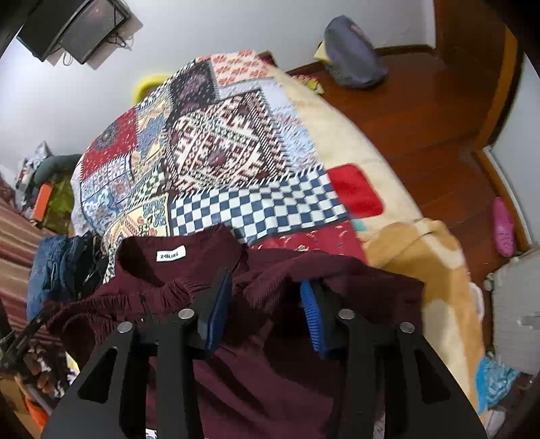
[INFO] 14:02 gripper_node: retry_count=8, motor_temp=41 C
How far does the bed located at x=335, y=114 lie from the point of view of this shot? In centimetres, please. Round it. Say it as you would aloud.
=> Thirty-seven centimetres
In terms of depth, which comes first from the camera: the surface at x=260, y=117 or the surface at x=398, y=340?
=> The surface at x=398, y=340
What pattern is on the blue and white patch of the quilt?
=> Checkered
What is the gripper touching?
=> It is touching a dark maroon piece of fabric.
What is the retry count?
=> 8 retries
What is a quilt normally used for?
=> It is normally used to keep someone warm in bed.
